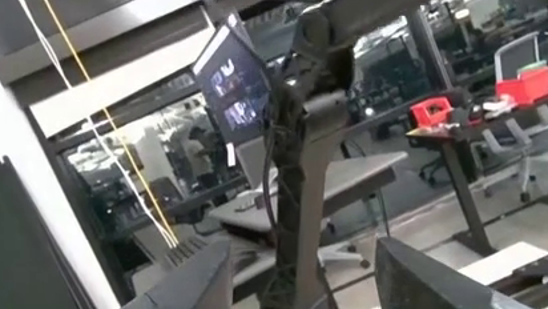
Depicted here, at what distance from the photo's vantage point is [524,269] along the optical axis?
0.600 meters

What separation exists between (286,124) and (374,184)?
0.794 metres

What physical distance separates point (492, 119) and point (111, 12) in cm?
272.3

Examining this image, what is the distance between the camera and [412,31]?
3.698m

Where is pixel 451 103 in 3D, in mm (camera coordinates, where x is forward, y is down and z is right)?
(2560, -299, 1044)

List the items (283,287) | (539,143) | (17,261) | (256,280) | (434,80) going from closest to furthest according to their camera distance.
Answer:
(283,287) → (256,280) → (17,261) → (539,143) → (434,80)

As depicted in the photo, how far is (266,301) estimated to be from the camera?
0.508 meters

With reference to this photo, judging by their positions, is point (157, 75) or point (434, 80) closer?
point (157, 75)

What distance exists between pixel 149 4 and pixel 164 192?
1.468 metres

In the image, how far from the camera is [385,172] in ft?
3.746

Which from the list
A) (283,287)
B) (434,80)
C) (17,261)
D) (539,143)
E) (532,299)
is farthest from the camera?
(434,80)

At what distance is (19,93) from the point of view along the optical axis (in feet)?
10.941

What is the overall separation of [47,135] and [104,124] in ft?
1.488

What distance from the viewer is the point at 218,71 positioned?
4.368ft

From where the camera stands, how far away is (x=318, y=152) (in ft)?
1.353

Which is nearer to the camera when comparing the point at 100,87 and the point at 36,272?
the point at 36,272

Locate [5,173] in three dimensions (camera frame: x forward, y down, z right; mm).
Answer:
(3149, 143, -1990)

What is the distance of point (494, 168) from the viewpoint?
3526mm

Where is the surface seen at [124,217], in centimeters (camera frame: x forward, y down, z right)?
(357.0, 53.1, -125.6)

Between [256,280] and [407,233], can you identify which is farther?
[407,233]

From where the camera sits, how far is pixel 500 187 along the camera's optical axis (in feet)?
11.260

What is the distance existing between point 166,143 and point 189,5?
42.73 inches

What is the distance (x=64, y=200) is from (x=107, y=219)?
0.369m
